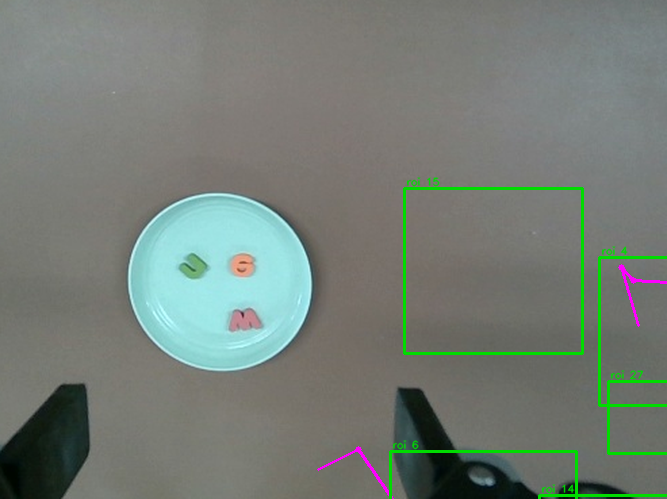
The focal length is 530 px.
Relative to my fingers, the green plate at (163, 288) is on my left.
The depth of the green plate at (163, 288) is 58.5 centimetres.
